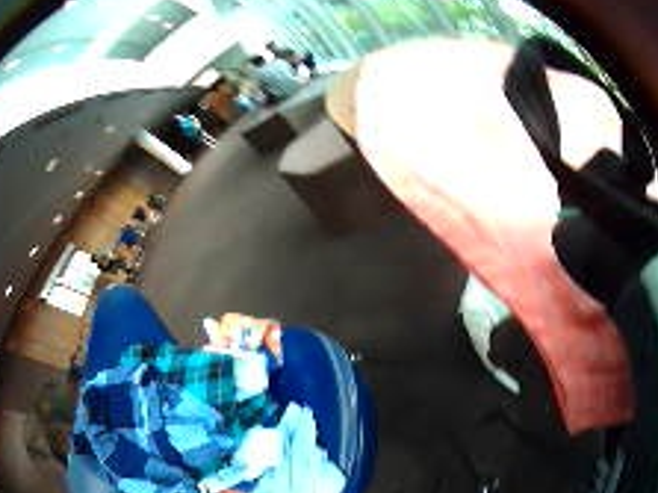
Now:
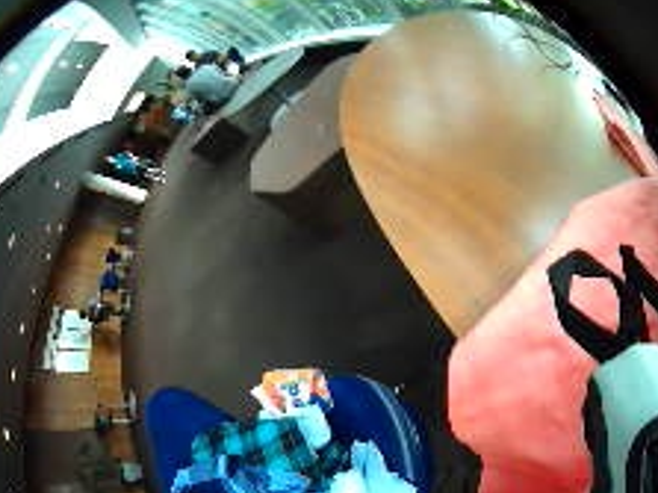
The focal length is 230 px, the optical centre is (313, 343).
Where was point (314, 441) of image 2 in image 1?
[245, 385]
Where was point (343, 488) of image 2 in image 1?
[257, 447]
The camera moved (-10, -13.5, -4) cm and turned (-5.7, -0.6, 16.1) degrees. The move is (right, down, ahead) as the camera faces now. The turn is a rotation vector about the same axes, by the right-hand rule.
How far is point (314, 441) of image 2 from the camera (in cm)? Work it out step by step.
In image 1: (245, 385)
Lens distortion: small
With the camera's turn undone = (245, 385) rotated by (5.7, 0.6, -16.1) degrees = (260, 378)
Shift in y = 378 - 441 = -63 px
Pixels from centre = 378 - 343 = 35 px
Depth = (focal length * move down - pixels from centre * move ahead) / shift = (230 * (-13.5) - 35 * (-4)) / (-63) = (-3105 - (-140)) / (-63) = -2965 / (-63) = 47.1 cm
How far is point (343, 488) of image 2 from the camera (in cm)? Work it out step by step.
In image 1: (257, 447)
Lens distortion: too large to triangulate
Estimated depth ~ 40.1 cm
